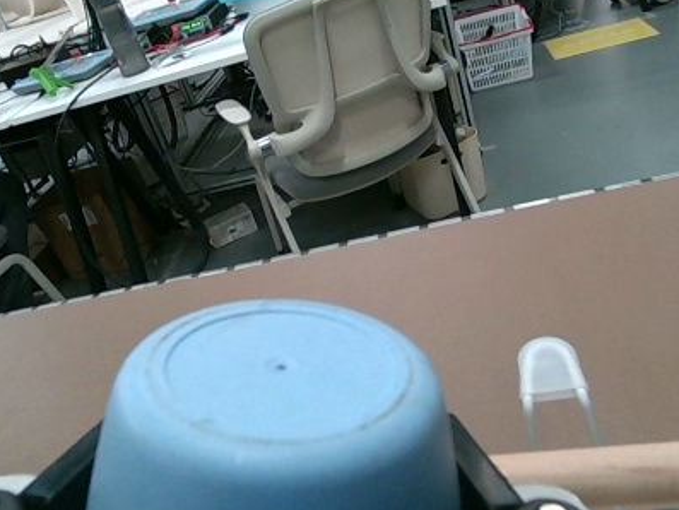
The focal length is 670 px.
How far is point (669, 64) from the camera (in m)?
2.596
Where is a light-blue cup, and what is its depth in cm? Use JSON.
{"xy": [276, 462], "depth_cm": 9.7}
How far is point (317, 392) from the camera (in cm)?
11.3
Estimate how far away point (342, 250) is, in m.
0.618
